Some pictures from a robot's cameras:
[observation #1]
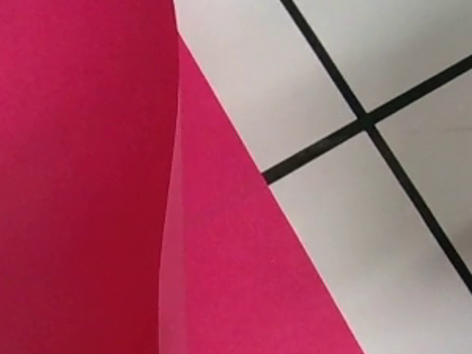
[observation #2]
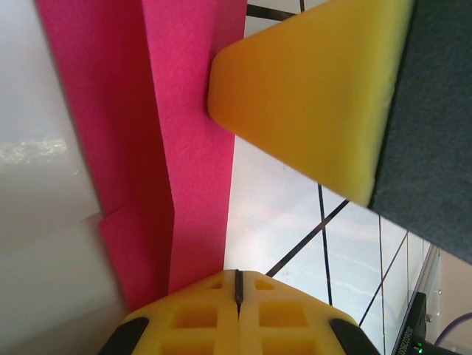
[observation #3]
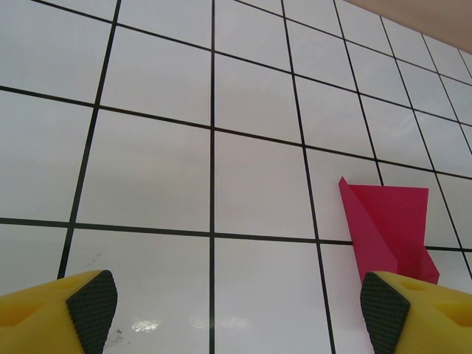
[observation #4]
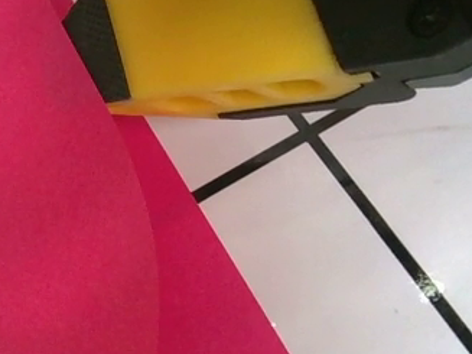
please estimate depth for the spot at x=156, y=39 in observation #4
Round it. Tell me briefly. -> 11 cm or so.
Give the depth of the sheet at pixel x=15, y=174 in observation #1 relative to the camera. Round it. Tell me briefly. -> I'd say 15 cm.
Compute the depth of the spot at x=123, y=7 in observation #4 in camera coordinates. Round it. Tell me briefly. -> 11 cm from the camera.
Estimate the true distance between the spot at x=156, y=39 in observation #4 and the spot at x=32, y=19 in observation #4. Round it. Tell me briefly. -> They're about 9 cm apart.
